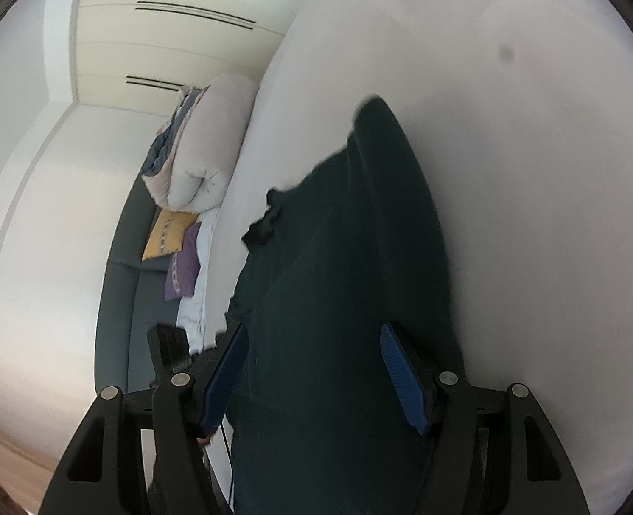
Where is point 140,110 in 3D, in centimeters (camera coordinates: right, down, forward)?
(-204.3, -174.0, 220.2)

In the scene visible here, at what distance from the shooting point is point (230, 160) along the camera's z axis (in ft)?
3.67

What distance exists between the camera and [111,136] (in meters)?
1.96

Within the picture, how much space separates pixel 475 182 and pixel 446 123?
62 mm

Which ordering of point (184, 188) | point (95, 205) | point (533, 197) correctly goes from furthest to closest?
point (95, 205) > point (184, 188) > point (533, 197)

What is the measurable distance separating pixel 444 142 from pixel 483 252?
0.306 ft

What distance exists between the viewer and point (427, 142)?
188 millimetres

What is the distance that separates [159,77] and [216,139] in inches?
77.55

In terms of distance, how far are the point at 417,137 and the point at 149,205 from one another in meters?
2.16

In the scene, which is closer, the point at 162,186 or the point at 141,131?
the point at 162,186

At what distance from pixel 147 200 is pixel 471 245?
225.2 centimetres

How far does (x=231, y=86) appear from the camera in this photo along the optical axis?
1200 millimetres

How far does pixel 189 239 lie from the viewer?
142.0 centimetres

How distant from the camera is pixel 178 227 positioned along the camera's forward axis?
1487 millimetres

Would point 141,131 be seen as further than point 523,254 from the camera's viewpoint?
Yes

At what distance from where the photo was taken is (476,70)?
0.467ft

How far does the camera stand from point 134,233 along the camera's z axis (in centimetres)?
169.0

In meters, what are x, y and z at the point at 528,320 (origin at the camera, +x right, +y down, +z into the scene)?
(0.113, 0.032, 0.104)

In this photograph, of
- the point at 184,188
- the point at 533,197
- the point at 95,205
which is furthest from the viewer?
the point at 95,205

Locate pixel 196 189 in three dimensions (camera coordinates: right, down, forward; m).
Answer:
(-0.643, -0.371, 1.282)

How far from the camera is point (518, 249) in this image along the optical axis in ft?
0.39

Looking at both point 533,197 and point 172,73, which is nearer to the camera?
point 533,197
